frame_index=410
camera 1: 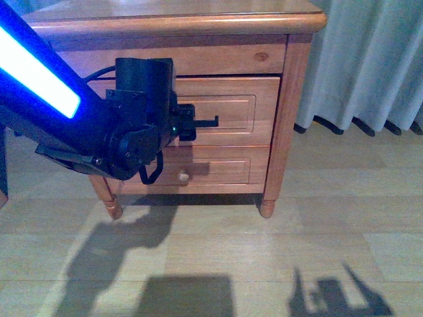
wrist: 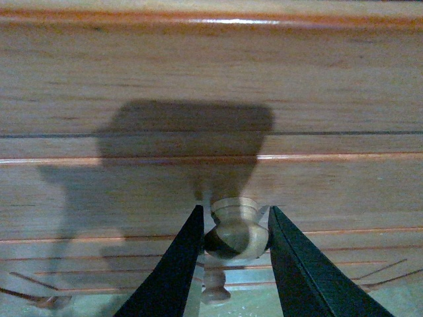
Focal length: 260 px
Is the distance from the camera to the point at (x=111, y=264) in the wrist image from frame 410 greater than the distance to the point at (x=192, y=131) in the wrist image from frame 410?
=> Yep.
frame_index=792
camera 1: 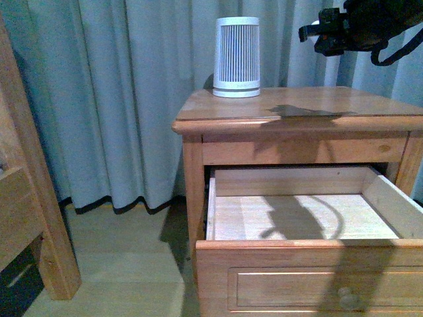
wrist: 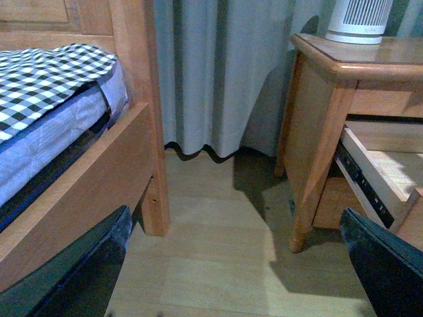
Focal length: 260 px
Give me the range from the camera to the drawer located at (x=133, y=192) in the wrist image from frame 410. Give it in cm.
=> 8.7 cm.
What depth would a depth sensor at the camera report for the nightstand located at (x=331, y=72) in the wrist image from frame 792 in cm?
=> 43.2 cm.
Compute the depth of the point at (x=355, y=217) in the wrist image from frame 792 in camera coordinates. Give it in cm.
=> 9.2 cm.
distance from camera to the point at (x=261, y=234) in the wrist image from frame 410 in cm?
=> 8.9 cm.
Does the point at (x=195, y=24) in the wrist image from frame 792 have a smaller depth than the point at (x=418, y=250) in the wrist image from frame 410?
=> Nope.
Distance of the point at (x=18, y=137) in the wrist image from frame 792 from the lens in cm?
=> 25.3 cm.
